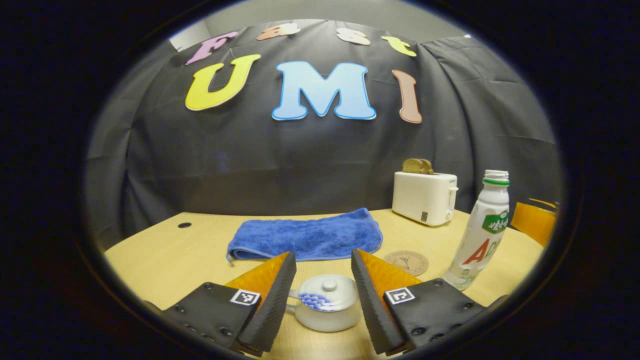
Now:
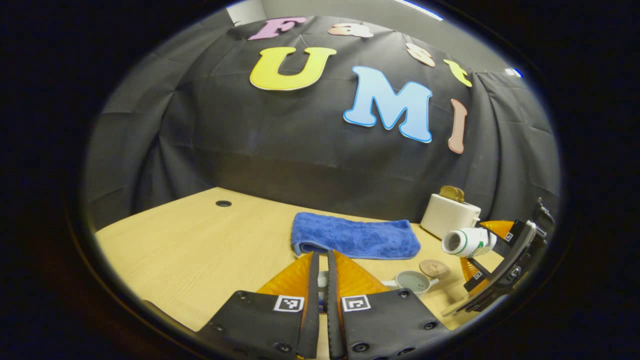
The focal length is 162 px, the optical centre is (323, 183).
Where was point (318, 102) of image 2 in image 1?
[248, 108]
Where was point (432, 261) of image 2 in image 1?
[402, 253]
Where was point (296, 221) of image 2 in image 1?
[238, 230]
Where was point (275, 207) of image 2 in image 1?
[230, 220]
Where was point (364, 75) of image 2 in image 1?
[289, 69]
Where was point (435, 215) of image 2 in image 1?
[405, 195]
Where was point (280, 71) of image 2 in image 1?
[210, 89]
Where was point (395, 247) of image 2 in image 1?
[347, 242]
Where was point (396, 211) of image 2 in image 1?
[359, 199]
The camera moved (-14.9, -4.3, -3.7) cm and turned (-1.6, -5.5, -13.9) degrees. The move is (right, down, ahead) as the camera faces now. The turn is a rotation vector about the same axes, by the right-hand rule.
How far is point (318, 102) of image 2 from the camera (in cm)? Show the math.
In image 1: (248, 108)
Lens distortion: too large to triangulate
Depth ≈ 60.0 cm
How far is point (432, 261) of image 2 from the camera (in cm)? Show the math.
In image 1: (402, 253)
Lens distortion: too large to triangulate
Depth ≈ 32.4 cm
